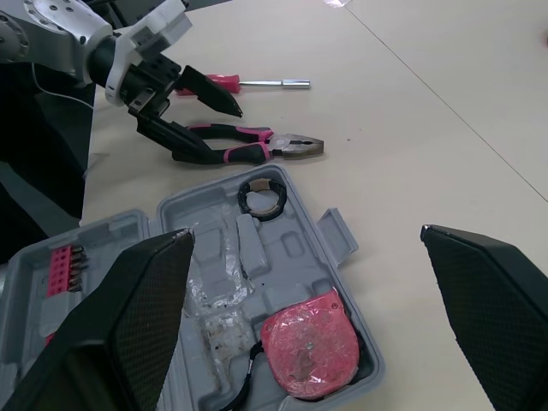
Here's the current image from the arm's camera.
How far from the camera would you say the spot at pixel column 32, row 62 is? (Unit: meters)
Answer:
0.296 meters
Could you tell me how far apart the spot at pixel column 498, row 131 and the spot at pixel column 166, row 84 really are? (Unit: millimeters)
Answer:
322 millimeters
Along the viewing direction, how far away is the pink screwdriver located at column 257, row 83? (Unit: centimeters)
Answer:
42.1 centimeters
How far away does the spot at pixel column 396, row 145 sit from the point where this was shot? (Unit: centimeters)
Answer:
33.0 centimeters
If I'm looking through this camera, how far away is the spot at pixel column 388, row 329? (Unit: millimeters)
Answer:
226 millimeters
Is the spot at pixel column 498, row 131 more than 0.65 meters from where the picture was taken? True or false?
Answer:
false
